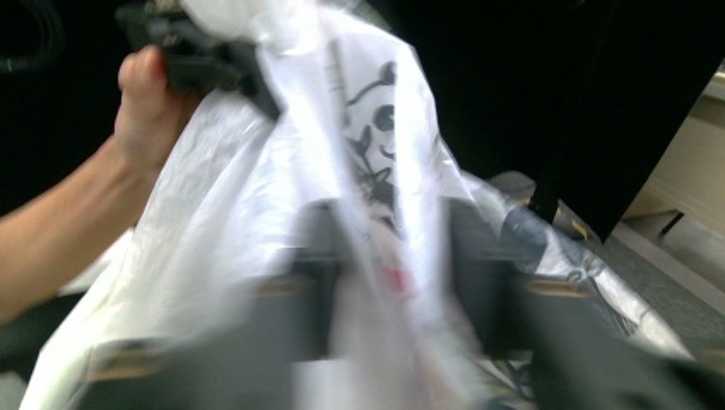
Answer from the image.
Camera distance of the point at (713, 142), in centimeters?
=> approximately 134.2 centimeters
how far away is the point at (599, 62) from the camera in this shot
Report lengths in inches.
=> approximately 52.6 inches
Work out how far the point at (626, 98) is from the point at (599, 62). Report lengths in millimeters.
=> approximately 172 millimeters
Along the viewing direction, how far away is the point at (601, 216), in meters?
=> approximately 1.465 meters
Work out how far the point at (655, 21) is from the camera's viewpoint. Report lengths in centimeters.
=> approximately 114.0 centimeters
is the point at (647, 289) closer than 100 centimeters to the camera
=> no
